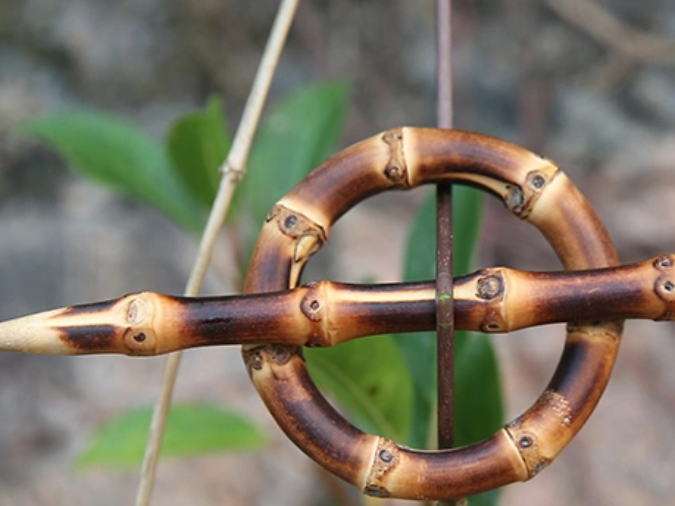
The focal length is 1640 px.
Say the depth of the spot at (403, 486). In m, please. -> It's 0.223 metres away.
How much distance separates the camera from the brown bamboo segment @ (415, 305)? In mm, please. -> The camera is 224 millimetres from the brown bamboo segment @ (415, 305).
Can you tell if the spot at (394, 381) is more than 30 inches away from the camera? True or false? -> false
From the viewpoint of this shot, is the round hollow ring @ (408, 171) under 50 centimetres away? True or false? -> true
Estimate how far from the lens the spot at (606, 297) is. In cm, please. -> It's about 22.3 centimetres away.
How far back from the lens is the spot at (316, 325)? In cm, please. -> About 22.1 centimetres.
